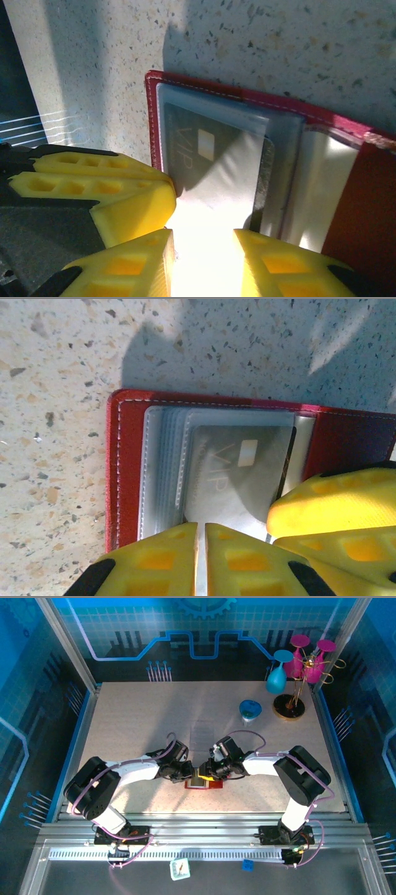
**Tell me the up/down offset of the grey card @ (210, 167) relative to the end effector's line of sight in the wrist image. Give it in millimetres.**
25 millimetres up

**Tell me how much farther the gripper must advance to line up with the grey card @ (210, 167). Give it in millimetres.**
13 millimetres

